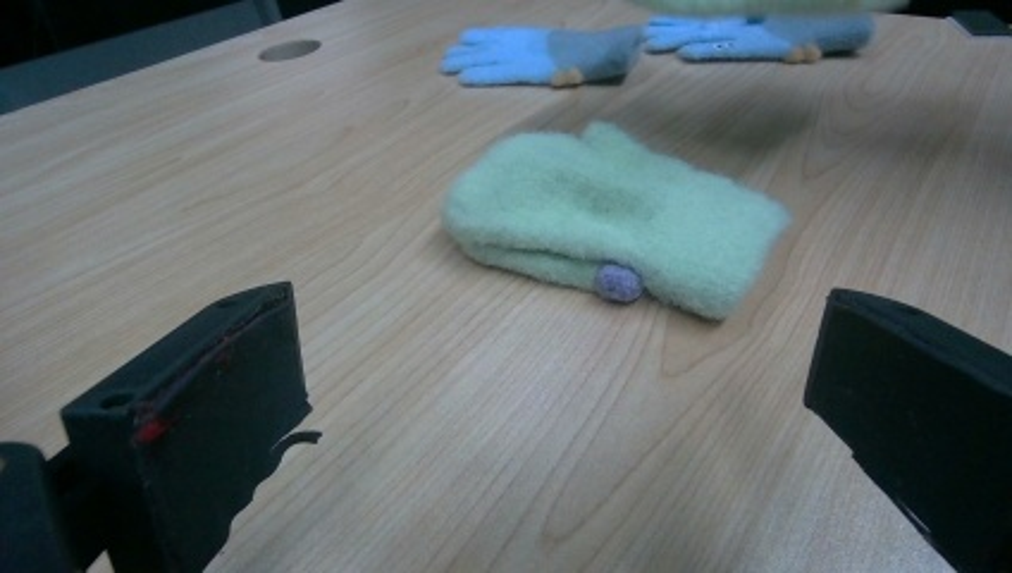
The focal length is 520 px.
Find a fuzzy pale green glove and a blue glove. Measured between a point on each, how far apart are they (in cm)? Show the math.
Fuzzy pale green glove: pixel (566, 206), depth ~ 18.6 cm
Blue glove: pixel (500, 56), depth ~ 33.7 cm
Difference across the image ~ 12.4 cm
Depth difference = 33.7 - 18.6 = 15.1 cm
Distance = sqrt(difference across the image**2 + depth difference**2) = sqrt(12.4**2 + 15.1**2) = 19.5 cm
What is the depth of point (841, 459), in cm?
12.9
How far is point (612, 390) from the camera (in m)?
0.15
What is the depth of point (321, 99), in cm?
33.5
